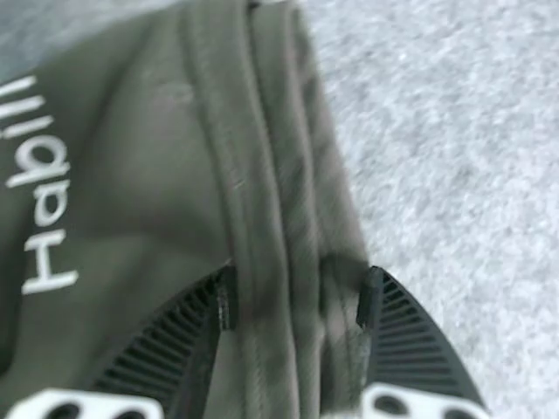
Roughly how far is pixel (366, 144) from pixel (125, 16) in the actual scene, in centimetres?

8.5cm

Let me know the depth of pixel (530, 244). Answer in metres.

0.127m

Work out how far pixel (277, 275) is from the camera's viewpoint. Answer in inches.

4.8in

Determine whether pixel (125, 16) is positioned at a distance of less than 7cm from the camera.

no

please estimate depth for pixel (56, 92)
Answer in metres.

0.123m

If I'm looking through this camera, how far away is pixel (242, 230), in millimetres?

122mm

